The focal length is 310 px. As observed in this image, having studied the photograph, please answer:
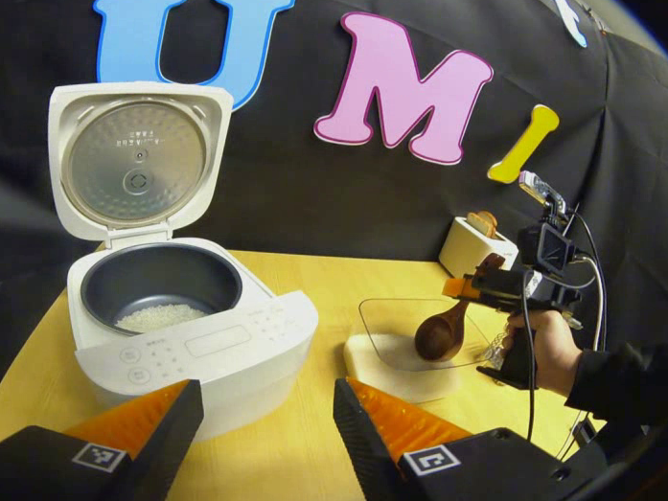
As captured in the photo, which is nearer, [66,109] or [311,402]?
[66,109]

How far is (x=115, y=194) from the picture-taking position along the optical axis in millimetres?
329

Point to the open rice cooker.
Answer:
[176, 317]

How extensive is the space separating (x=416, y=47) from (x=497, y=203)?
0.546m

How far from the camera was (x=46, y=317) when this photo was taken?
0.340m

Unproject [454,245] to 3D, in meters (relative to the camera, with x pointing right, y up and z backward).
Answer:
(0.354, 0.015, -0.848)

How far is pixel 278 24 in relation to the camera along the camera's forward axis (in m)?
0.362

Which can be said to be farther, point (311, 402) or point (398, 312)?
point (398, 312)

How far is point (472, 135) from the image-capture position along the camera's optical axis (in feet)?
1.988

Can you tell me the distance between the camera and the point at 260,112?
468mm

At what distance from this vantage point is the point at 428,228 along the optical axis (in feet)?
2.618

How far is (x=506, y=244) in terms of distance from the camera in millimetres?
725

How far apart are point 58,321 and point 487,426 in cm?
74.2

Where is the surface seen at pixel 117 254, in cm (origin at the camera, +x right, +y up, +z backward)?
(-28.9, -0.6, -33.9)

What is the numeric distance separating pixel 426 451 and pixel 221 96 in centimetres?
43.8

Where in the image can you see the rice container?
(402, 355)

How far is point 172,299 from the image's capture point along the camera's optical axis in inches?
17.00

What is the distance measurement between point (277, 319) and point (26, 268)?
26.24 inches

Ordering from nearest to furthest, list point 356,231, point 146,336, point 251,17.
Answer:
point 146,336 → point 251,17 → point 356,231
